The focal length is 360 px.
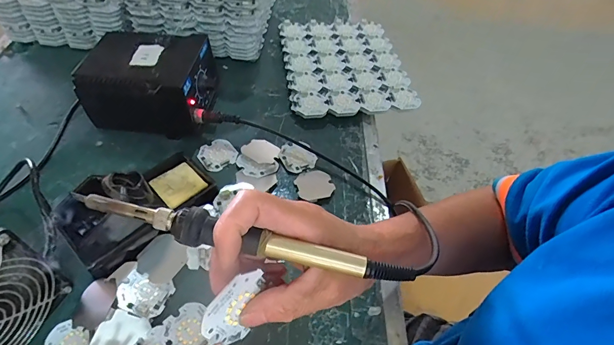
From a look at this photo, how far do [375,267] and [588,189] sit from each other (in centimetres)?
17.2

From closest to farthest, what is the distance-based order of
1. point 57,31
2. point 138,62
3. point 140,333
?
point 140,333
point 138,62
point 57,31

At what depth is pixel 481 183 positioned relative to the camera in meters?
1.476

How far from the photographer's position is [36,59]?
1.833 feet

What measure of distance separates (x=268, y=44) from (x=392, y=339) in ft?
1.653

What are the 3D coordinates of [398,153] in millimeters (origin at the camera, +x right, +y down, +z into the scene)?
(386, -80, 1511)

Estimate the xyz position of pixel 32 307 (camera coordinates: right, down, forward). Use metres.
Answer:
(-0.236, 0.116, 0.307)

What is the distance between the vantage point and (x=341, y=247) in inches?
8.92

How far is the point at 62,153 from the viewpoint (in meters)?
0.450

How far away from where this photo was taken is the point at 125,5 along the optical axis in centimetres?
51.4

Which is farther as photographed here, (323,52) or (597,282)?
(323,52)

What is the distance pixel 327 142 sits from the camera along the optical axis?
49.3 centimetres

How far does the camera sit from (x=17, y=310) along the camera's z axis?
294 mm

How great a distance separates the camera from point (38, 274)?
302 millimetres

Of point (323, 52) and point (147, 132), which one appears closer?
point (147, 132)

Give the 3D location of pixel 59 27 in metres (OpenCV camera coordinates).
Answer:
(-0.378, -0.222, 0.545)

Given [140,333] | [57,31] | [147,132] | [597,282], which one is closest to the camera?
[597,282]

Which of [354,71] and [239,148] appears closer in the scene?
[239,148]

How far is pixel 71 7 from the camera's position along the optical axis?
514 mm

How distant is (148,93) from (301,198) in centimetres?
22.1

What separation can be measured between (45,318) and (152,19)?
1.364ft

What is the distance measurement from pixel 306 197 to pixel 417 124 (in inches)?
50.56

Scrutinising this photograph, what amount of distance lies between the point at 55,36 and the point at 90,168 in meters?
0.270
